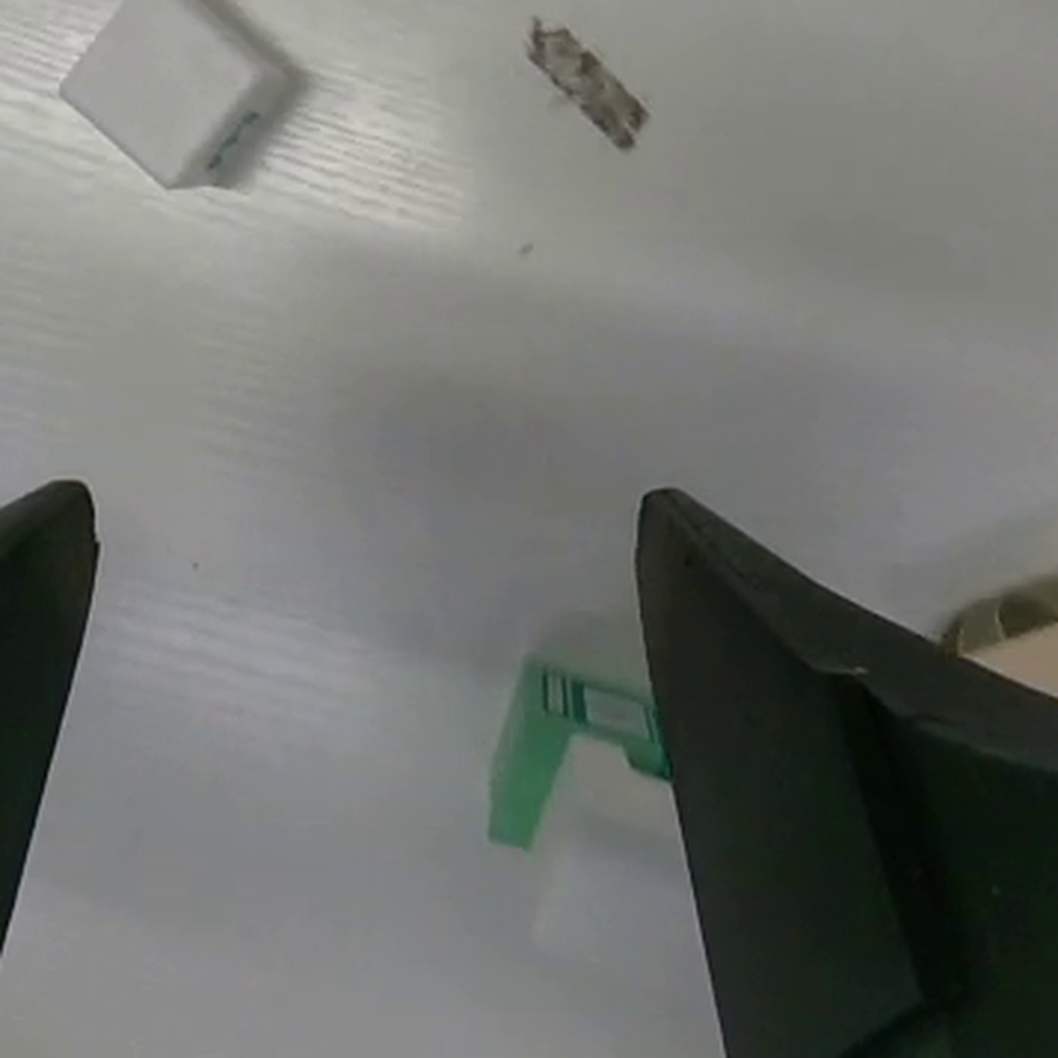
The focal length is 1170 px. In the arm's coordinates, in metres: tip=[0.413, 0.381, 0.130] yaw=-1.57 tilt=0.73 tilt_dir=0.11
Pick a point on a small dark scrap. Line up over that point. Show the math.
Small dark scrap: pixel (573, 69)
Spot straight below the gripper: (434, 382)
Gap right in the image ≈ 0.029 m
Gap up in the image ≈ 0.066 m
Image right, in the arm's axes = (cos(yaw), sin(yaw)) = (cos(-1.57), sin(-1.57)) = (0.001, -1.000)
Image up, in the arm's axes = (-sin(yaw), cos(yaw)) = (1.000, 0.001)
Move = gap right * image right + gap up * image up = 0.029 * (0.001, -1.000) + 0.066 * (1.000, 0.001) = (0.066, -0.029) m
New position = tip + move = (0.413, 0.381) + (0.066, -0.029) = (0.479, 0.352) m
Length of the move = sqrt(0.066^2 + (-0.029)^2) = 0.072 m
Lined up before moving (within 0.02 m)? 0.072 >= 0.02, so no
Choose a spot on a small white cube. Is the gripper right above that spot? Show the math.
Small white cube: pixel (173, 78)
Spot straight below the gripper: (434, 382)
Gap right in the image ≈ -0.047 m
Gap up in the image ≈ 0.062 m
Image right, in the arm's axes = (cos(yaw), sin(yaw)) = (cos(-1.57), sin(-1.57)) = (0.001, -1.000)
Image up, in the arm's axes = (-sin(yaw), cos(yaw)) = (1.000, 0.001)
Move = gap right * image right + gap up * image up = -0.047 * (0.001, -1.000) + 0.062 * (1.000, 0.001) = (0.062, 0.047) m
New position = tip + move = (0.413, 0.381) + (0.062, 0.047) = (0.475, 0.428) m
Length of the move = sqrt(0.062^2 + 0.047^2) = 0.078 m
Lined up (within 0.02 m)? 0.078 >= 0.02, so no
